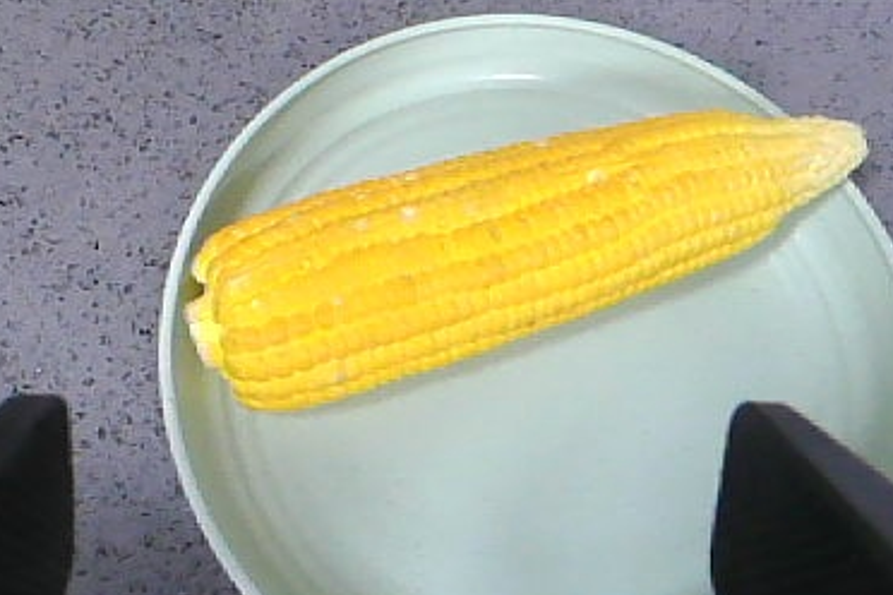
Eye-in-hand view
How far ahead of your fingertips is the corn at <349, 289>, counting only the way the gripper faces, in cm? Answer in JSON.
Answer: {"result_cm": 14.4}
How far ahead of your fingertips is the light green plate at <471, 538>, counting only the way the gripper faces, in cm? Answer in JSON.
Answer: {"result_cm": 13.6}
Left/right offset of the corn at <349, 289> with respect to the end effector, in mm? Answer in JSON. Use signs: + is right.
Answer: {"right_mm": -11}
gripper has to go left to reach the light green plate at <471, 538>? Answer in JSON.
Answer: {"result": false}
